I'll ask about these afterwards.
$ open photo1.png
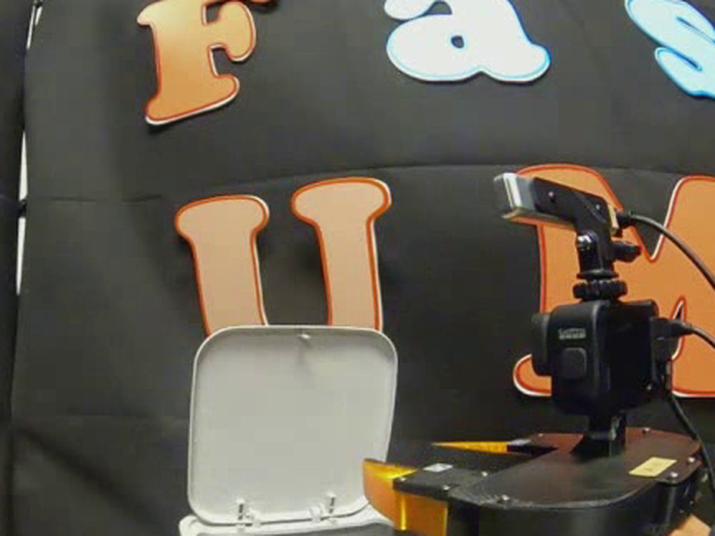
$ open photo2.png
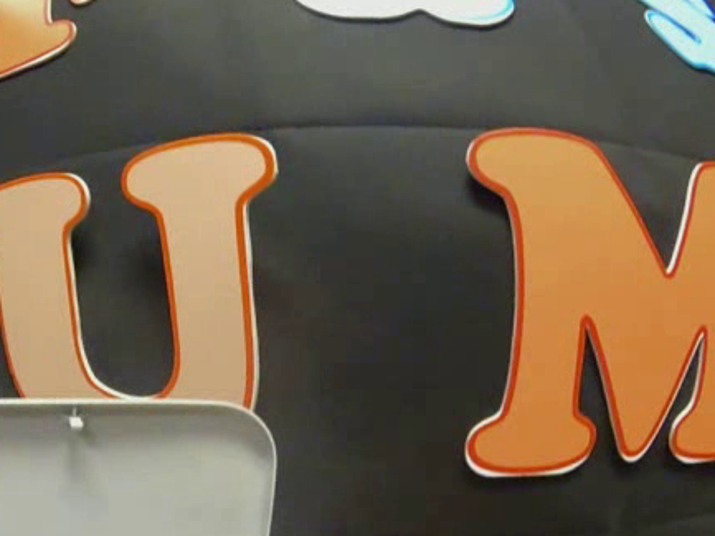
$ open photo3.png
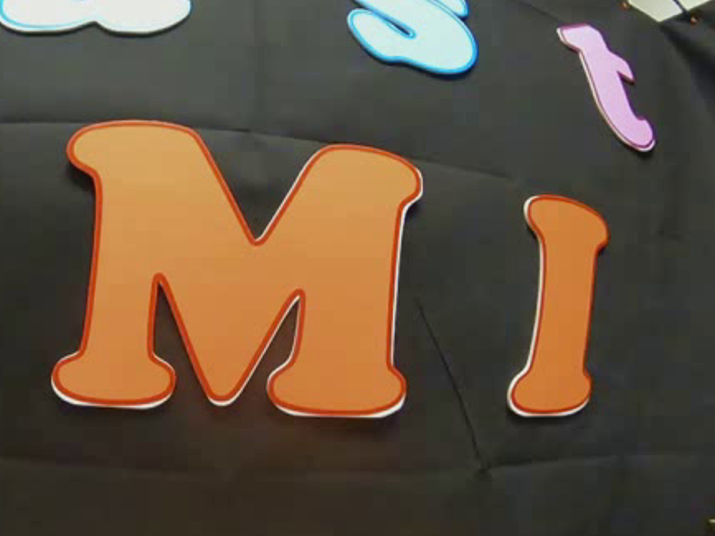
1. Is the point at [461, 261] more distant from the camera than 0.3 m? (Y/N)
Y
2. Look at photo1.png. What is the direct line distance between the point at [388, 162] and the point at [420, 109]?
I get 0.110 m.
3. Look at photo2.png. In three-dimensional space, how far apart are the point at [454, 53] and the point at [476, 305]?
That's roughly 0.291 m.
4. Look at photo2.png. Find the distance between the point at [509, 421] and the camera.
Looks like 0.442 m.
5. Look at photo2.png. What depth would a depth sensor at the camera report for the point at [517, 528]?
The camera is 0.431 m from the point at [517, 528].
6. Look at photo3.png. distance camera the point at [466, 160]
It's 0.629 m away.
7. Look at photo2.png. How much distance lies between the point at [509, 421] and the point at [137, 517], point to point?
They're about 0.338 m apart.
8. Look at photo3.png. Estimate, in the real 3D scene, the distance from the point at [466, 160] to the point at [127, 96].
Best guess: 0.393 m.
